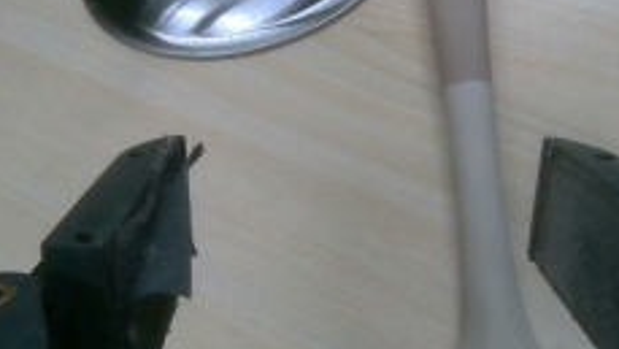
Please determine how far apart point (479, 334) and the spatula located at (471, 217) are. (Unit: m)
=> 0.035
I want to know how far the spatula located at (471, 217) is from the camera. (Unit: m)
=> 0.179
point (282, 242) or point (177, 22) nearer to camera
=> point (282, 242)
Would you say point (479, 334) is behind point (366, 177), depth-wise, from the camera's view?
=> No.
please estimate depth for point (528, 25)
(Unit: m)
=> 0.214
